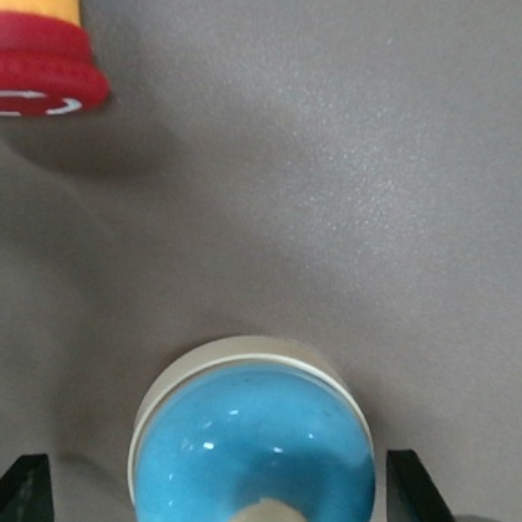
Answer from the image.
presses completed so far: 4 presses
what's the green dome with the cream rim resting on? the dome is actually blue, not green, and it's on a grey surface.
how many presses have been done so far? 4 presses have been done so far.
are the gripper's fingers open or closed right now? the gripper is open, with its two fingers spread apart.
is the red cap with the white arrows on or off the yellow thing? on it
